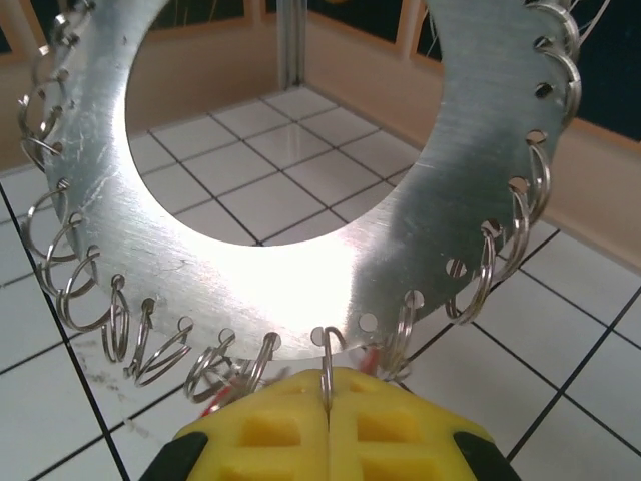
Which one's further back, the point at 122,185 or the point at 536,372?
the point at 536,372
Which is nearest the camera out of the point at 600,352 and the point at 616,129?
the point at 600,352
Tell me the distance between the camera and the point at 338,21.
66.6 centimeters
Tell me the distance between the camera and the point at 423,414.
6.8 centimeters
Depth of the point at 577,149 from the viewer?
45.8 centimeters
